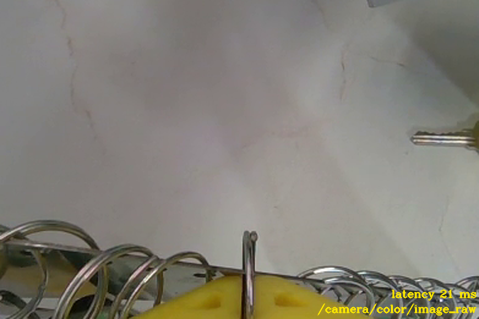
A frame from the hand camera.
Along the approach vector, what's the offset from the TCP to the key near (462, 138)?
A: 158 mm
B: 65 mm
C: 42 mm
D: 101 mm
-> A
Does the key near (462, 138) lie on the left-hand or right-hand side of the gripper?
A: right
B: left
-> A
